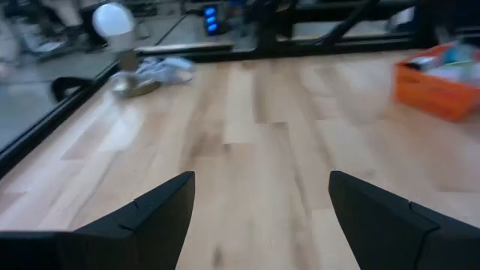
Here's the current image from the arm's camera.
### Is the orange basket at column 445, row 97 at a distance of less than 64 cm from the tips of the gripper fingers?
yes

